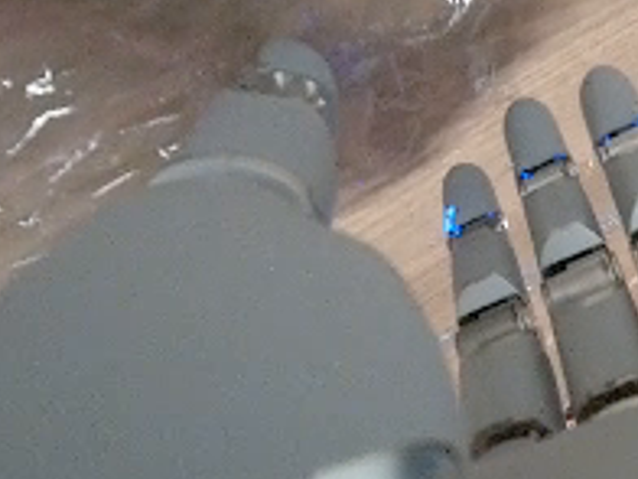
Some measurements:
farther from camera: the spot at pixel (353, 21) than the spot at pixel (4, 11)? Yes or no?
Yes
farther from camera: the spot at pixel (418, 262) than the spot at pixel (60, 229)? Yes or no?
Yes
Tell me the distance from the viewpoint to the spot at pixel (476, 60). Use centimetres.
About 18.7 centimetres
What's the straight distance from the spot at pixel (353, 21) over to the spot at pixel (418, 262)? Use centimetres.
About 11.0 centimetres
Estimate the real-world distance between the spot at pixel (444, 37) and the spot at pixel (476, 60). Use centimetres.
About 1.6 centimetres
